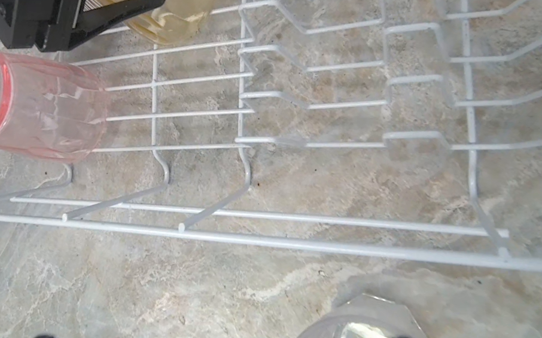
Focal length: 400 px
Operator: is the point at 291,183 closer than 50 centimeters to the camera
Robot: Yes.
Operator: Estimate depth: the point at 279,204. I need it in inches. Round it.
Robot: Approximately 12 inches.
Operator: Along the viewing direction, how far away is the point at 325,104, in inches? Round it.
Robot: Looks like 12 inches.
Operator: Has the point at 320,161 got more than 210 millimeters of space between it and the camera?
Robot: Yes.
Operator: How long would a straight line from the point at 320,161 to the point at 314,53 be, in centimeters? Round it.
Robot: About 8 centimeters.
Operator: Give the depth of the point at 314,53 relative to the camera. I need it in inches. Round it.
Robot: The camera is 12 inches from the point at 314,53.
